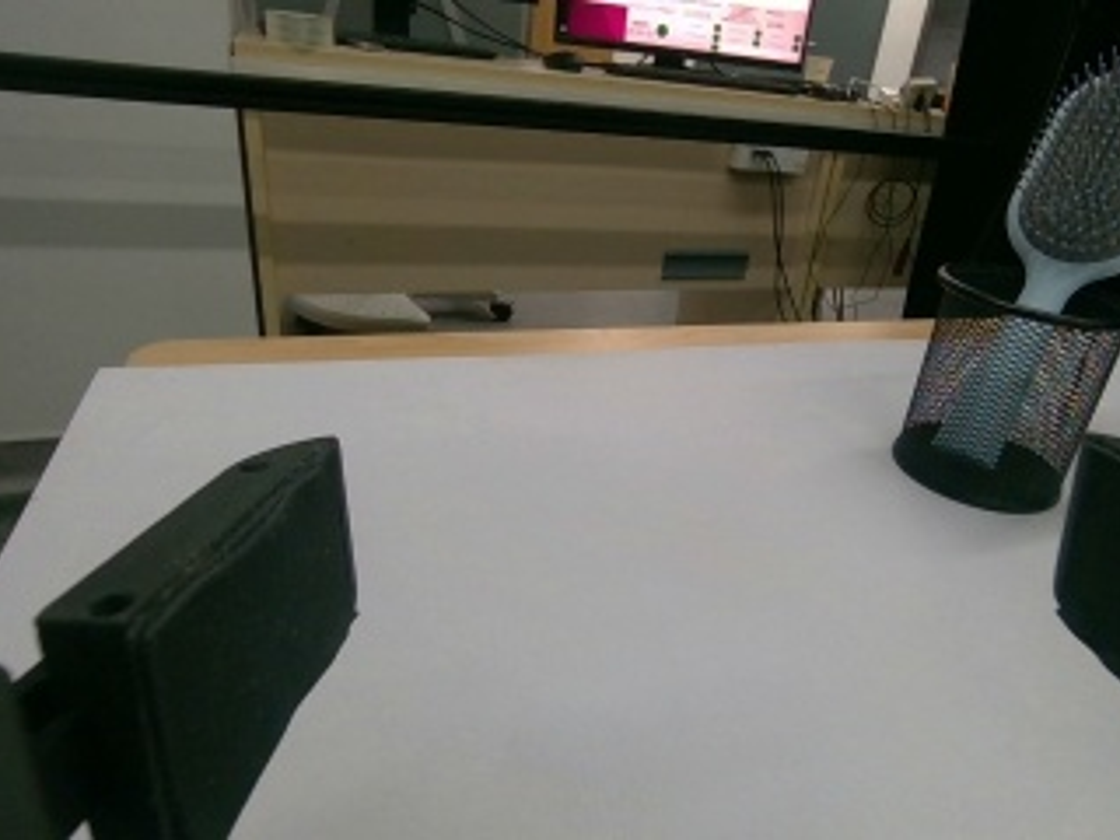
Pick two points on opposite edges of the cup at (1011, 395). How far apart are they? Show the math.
Actual size: about 9.2 cm
Endpoints: (983, 504), (1033, 314)
Size in pixels = sqrt((1033 - 983)^2 + (504 - 314)^2) = 196 px
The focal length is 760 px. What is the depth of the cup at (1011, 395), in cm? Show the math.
Distance from the camera = focal length * actual size / size in pixels = 760 * 9.2 / 196 = 35.7 cm
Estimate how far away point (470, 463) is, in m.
0.34
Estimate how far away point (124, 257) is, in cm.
122.2
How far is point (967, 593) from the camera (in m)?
0.30
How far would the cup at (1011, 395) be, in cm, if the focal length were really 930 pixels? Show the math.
Distance from the camera = focal length * actual size / size in pixels = 930 * 9.2 / 196 = 43.7 cm
